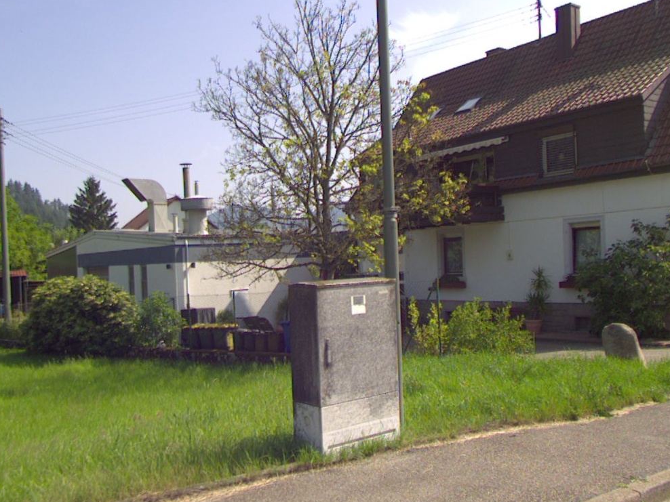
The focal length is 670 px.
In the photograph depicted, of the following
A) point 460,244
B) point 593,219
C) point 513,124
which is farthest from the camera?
point 460,244

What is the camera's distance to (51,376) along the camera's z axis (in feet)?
56.6

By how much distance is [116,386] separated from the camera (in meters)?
13.4

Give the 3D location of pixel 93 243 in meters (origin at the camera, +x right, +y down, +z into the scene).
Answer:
(-12.60, -0.39, 33.97)

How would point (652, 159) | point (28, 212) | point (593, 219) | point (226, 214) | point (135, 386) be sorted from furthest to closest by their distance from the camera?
point (28, 212) > point (593, 219) > point (652, 159) > point (226, 214) > point (135, 386)

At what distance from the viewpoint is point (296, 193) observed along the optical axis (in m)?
16.3

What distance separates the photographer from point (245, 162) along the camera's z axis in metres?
18.3

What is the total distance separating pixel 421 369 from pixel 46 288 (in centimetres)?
1681

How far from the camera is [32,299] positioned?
23.1 m

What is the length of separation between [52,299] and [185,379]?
363 inches

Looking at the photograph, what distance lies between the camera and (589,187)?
2087 centimetres

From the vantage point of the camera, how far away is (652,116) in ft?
64.2

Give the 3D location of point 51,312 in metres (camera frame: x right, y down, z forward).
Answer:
(-9.78, 2.04, 22.21)

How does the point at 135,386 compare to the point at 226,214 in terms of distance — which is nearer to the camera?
the point at 135,386

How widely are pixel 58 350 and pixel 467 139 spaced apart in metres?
16.1

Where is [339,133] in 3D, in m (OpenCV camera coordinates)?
(0.07, -2.81, 16.93)

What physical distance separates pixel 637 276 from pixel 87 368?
49.1 ft

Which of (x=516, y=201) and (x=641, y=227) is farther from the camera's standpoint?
(x=516, y=201)

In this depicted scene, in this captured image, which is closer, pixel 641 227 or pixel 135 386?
pixel 135 386

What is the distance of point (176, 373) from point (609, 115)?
13991mm

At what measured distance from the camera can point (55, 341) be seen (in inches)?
886

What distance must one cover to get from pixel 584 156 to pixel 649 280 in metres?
3.89

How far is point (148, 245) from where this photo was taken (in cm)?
2864
